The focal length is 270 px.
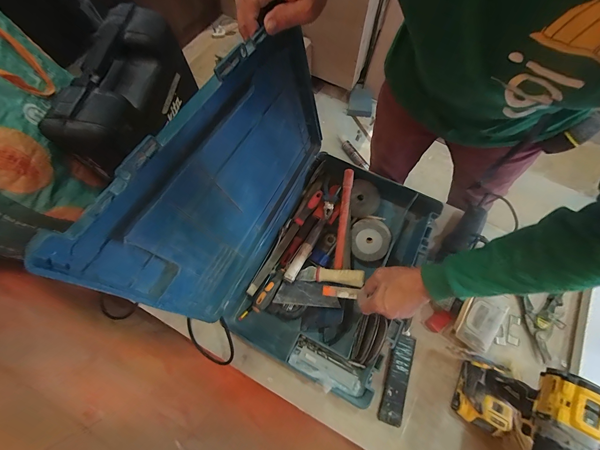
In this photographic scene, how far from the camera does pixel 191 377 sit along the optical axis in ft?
1.840

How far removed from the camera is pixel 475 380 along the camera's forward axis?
52.1 cm

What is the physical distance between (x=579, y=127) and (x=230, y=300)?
707 millimetres

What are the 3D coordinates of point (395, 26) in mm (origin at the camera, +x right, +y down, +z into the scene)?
(460, -954, 1279)

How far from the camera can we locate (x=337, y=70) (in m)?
1.288

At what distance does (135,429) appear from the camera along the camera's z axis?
0.359 m

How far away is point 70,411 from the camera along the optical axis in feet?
1.083

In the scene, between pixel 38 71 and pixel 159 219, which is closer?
pixel 159 219

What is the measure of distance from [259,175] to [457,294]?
0.400m

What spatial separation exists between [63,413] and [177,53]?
2.270 feet

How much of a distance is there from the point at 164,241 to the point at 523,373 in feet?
2.454

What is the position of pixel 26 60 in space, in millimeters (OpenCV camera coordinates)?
(-524, -315, 510)

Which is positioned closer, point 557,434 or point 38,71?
point 557,434

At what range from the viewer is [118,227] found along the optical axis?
34.0cm

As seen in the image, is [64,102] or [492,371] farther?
[492,371]

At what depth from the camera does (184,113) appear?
34.2 cm

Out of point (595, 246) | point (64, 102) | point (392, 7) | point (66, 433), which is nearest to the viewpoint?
point (595, 246)

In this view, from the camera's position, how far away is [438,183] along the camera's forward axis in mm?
1353

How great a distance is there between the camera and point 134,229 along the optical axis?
0.339 m

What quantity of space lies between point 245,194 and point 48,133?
0.338m

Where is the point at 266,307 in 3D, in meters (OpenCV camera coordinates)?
(-0.074, 0.185, 0.595)

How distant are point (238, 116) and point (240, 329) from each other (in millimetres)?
460

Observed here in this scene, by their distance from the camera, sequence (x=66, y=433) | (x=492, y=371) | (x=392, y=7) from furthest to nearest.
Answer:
(x=392, y=7) > (x=492, y=371) > (x=66, y=433)
